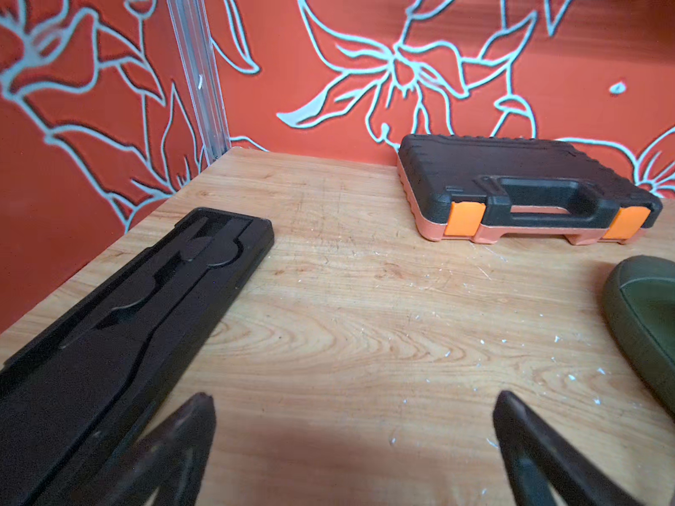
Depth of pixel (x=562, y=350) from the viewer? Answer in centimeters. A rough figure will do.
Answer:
Its depth is about 22 cm.
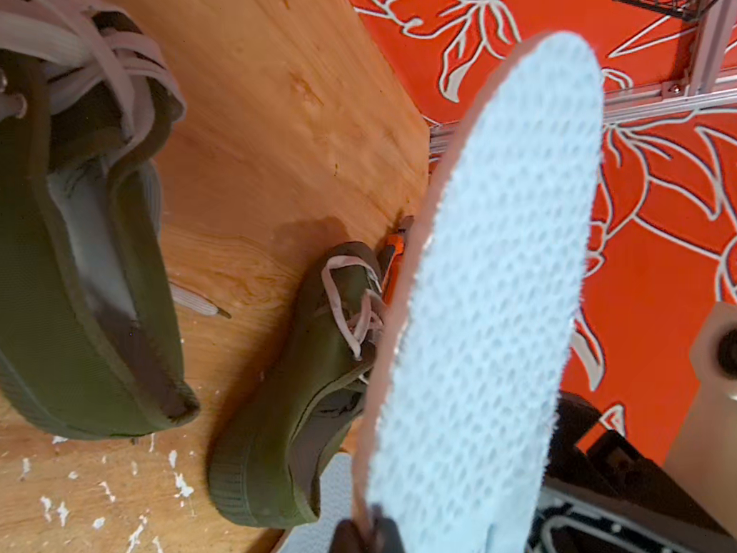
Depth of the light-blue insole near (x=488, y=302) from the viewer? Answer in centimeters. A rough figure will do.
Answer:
Its depth is about 10 cm.
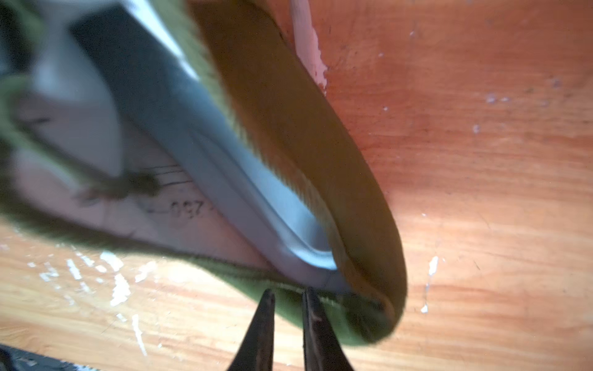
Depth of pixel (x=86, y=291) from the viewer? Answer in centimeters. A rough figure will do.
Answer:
Its depth is about 20 cm.
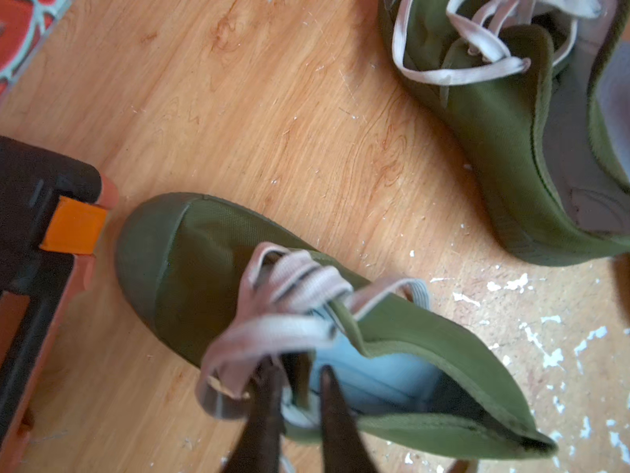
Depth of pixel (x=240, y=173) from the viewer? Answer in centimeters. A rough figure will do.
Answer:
Its depth is about 22 cm.
